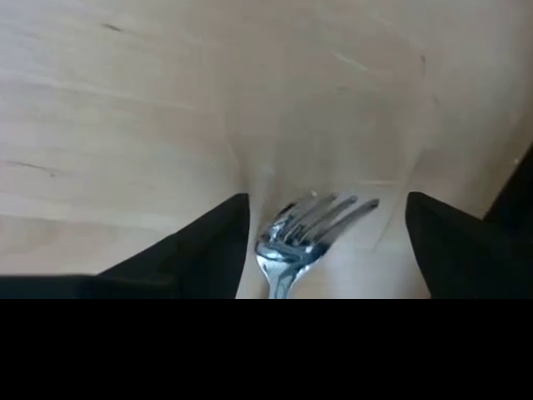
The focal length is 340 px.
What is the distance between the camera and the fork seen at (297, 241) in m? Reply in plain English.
Along the camera's viewing axis, the fork seen at (297, 241) is 0.116 m out.
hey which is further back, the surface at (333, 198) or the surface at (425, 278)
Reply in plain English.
In this photo, of the surface at (333, 198) and the surface at (425, 278), the more distant one is the surface at (333, 198).
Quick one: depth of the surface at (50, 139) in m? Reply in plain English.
Looking through the camera, the surface at (50, 139) is about 0.102 m away.
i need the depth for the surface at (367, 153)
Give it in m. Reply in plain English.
Measured from the camera, the surface at (367, 153) is 0.104 m away.
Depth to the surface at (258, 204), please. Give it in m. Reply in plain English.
The distance between the lens and the surface at (258, 204) is 0.115 m.
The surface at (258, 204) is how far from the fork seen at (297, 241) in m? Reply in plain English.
Straight-line distance, the fork seen at (297, 241) to the surface at (258, 204): 0.019 m.
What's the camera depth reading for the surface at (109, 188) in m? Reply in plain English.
The range from the camera to the surface at (109, 188) is 0.112 m.
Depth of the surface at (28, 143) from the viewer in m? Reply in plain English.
Looking through the camera, the surface at (28, 143) is about 0.103 m away.
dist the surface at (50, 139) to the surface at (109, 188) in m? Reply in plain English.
Measured point to point, the surface at (50, 139) and the surface at (109, 188) are 0.022 m apart.
